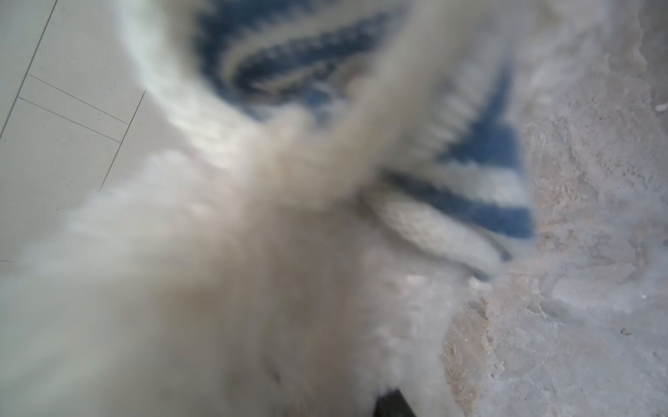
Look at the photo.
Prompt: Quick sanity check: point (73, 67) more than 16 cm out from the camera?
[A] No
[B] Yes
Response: B

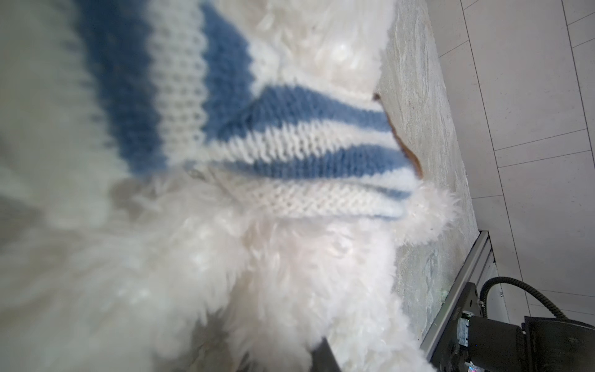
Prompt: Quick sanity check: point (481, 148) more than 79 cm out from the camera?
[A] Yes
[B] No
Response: B

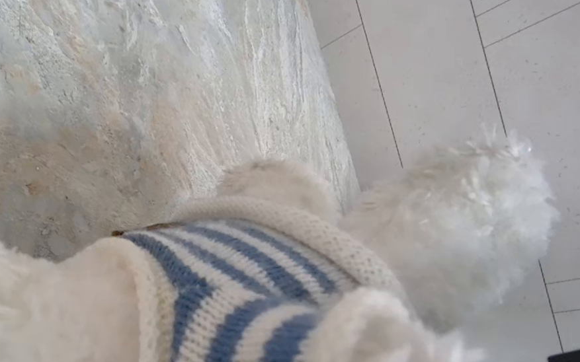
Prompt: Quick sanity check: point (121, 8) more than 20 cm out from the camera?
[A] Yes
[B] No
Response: A

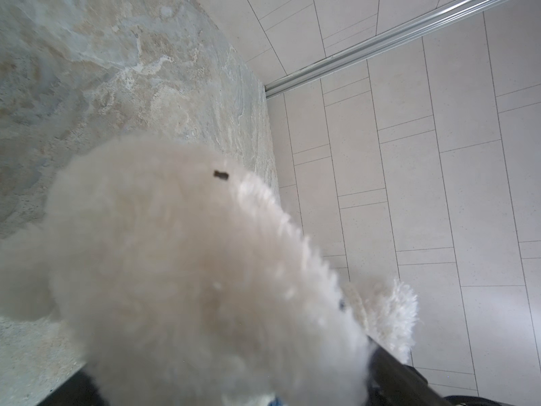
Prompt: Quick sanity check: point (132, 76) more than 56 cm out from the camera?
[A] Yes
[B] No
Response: B

